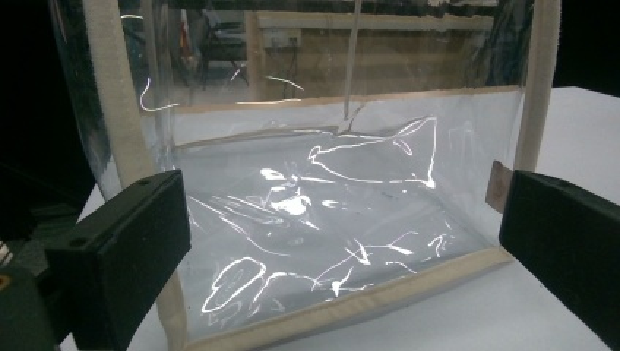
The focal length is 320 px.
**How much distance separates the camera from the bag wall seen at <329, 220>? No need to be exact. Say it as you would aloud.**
Twenty-four centimetres

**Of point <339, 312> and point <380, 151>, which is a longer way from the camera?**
Point <380, 151>

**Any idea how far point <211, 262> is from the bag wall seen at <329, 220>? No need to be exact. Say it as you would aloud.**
Nine centimetres

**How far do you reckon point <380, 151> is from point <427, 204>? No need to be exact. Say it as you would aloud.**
Ten centimetres

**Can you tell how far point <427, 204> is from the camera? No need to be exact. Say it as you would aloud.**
Twenty-six centimetres

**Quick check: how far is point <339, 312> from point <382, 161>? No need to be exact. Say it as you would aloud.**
Nineteen centimetres

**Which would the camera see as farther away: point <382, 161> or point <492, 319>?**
Point <382, 161>

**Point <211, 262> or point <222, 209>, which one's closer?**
Point <211, 262>

